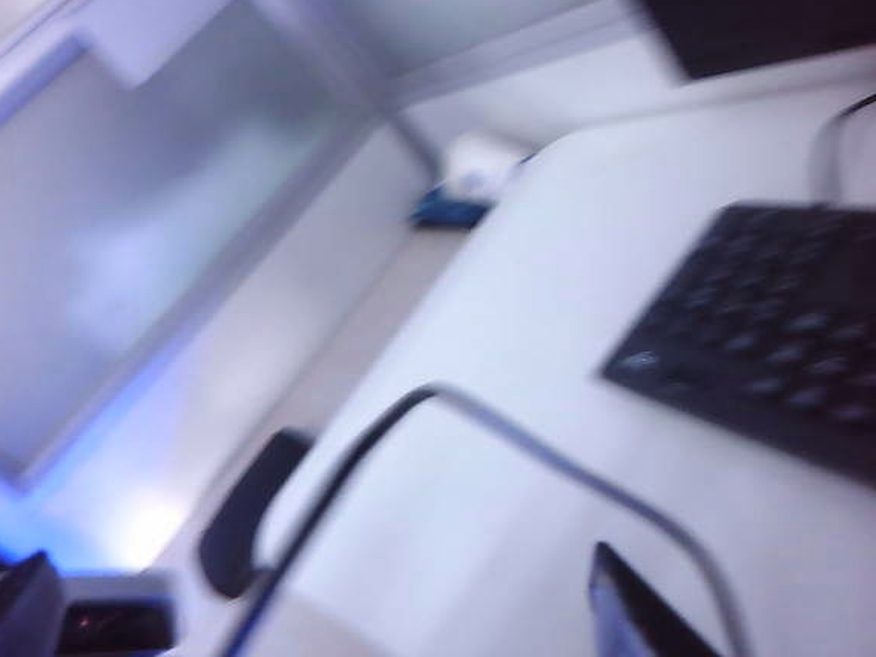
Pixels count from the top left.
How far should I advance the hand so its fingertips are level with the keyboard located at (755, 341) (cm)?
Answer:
21.5 centimeters
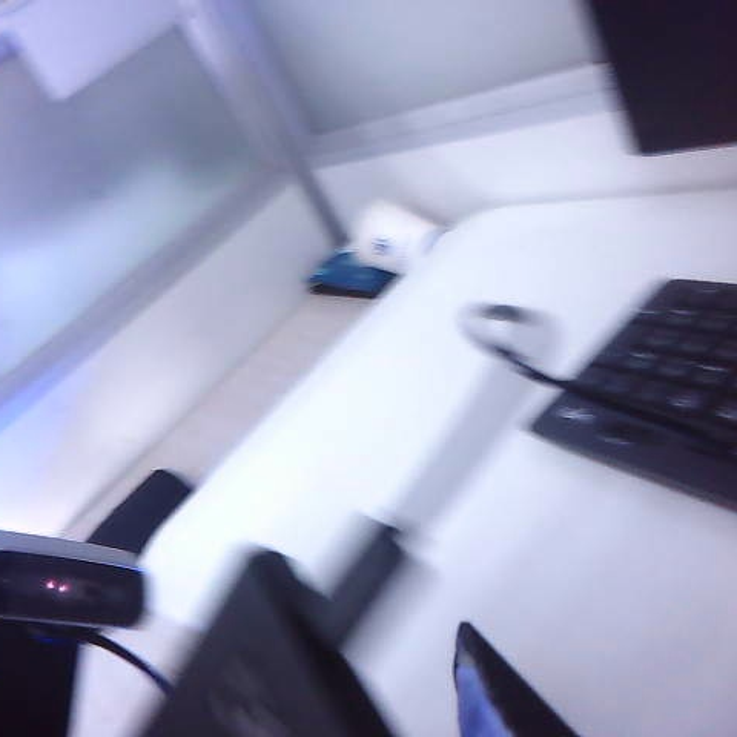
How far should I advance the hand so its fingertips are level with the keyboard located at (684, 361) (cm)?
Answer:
25.7 centimeters
